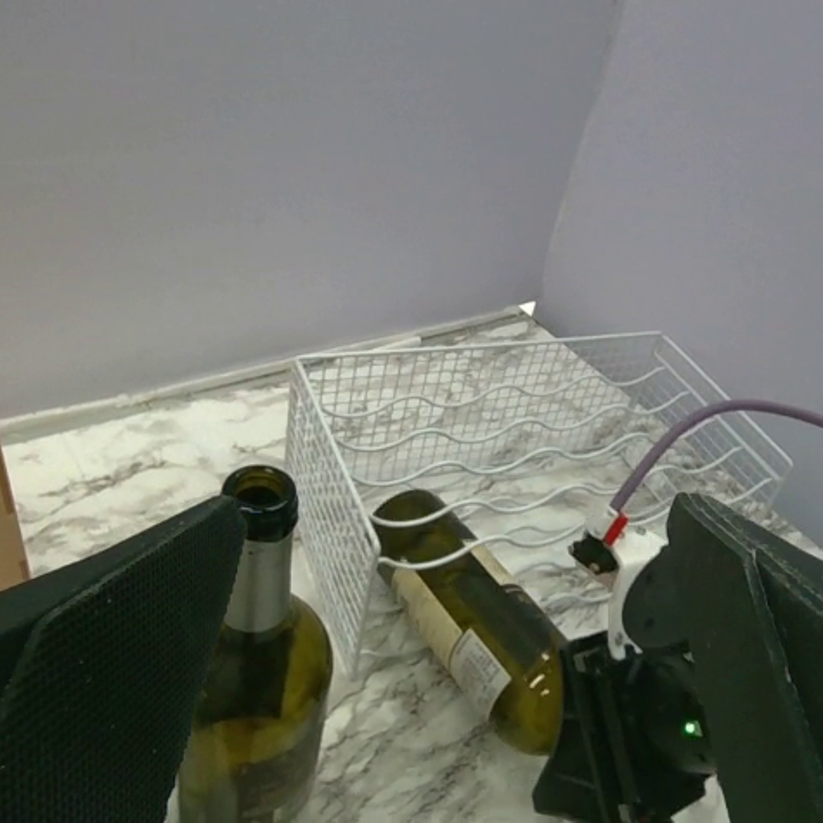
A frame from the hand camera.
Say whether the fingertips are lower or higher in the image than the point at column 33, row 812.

Higher.

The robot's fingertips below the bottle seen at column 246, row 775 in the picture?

No.

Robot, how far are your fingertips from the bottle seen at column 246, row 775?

10.0 inches.

